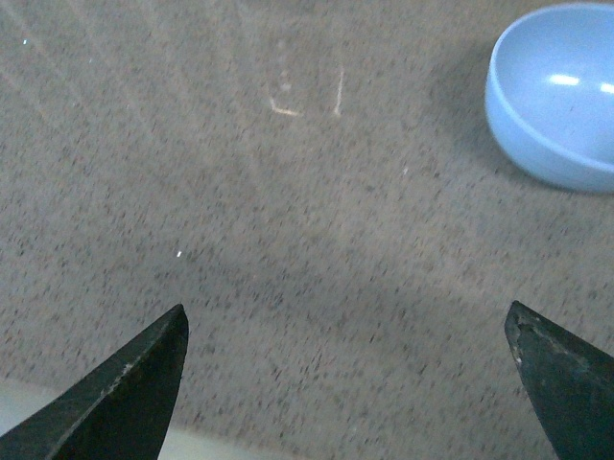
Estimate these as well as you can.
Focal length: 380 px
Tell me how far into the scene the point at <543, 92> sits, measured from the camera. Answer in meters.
0.275 meters.
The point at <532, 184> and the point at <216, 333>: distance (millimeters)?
225 millimeters.
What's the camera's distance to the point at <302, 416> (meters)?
0.199 meters.
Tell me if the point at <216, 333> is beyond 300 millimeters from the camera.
No.
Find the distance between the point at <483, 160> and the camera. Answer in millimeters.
264 millimeters.
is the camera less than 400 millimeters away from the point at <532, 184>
Yes.
